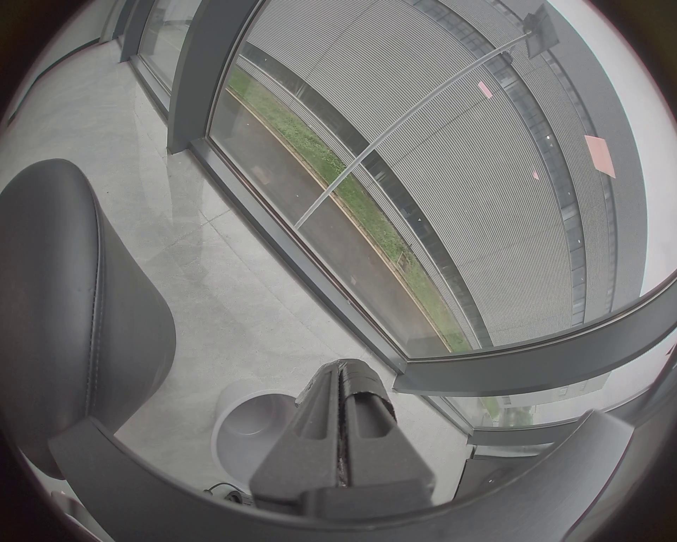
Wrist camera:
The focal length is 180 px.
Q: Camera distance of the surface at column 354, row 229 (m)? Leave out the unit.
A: 0.555
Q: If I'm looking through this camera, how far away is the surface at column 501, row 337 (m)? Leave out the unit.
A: 0.513
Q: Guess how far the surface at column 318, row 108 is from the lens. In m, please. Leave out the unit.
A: 0.366
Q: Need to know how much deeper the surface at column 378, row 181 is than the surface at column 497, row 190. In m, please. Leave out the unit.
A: 0.127
